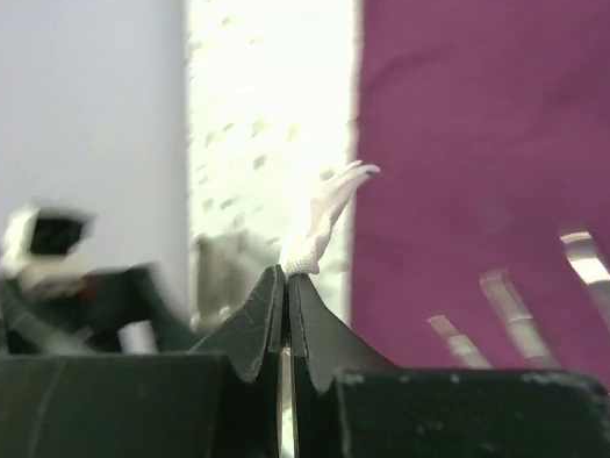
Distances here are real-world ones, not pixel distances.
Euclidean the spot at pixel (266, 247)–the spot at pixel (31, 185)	365 mm
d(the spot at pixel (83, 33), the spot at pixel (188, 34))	148 mm
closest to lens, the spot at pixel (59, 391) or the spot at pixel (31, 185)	the spot at pixel (59, 391)
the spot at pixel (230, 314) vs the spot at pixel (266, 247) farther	the spot at pixel (230, 314)
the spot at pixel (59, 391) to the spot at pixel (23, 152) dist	714 mm
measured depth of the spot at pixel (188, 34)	677 mm
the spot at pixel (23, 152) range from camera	625 mm
